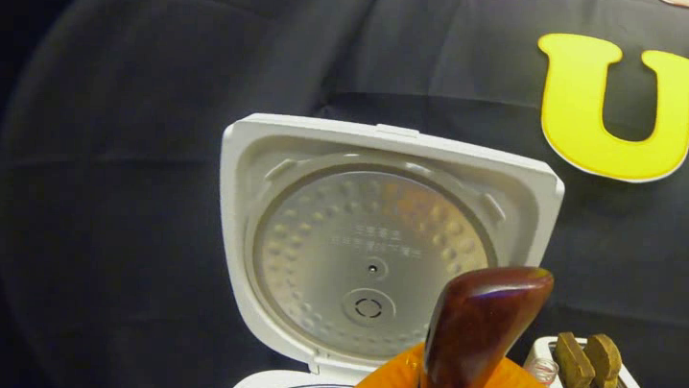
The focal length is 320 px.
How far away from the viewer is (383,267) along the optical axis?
0.651 ft

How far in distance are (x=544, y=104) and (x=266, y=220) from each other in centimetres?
50.9

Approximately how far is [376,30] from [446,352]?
31.88 inches

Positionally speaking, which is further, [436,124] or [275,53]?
[275,53]

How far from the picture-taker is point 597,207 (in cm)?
38.3

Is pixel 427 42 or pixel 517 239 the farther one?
pixel 427 42

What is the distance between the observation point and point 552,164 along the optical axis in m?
0.441

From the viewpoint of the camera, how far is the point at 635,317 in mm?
306

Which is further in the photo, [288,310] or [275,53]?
[275,53]

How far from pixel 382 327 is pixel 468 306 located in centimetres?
17.0

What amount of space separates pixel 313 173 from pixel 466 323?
0.141 m

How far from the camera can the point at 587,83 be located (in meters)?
0.390

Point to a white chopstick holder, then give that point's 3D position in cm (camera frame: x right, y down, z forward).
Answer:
[592,376], at (22.4, 20.8, 17.6)

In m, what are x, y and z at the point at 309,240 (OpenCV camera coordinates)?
(-0.025, 0.035, 0.208)

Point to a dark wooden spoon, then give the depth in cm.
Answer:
(481, 323), 6.5 cm

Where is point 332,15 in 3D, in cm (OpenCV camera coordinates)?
(-7.6, -53.4, 70.8)

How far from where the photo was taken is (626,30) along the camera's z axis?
344 mm

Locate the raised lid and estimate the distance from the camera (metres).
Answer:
[366, 246], 0.198 metres

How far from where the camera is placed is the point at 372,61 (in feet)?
2.249

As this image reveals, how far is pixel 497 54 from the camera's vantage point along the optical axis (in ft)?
1.726
